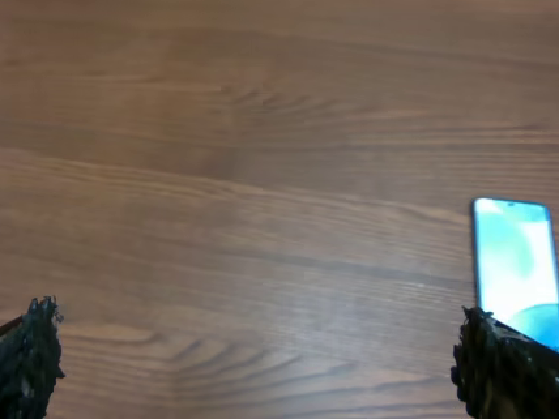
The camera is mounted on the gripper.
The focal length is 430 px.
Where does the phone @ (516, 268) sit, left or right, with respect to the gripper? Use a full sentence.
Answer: Aligning the TCP with the phone @ (516, 268) requires a shift to the right.
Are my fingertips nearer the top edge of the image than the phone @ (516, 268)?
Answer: No.
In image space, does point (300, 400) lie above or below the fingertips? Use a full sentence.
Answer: Point (300, 400) appears below the fingertips in the picture.
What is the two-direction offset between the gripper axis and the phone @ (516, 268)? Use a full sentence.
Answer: The gripper should go 24.6 cm to the right and 18.1 cm down.
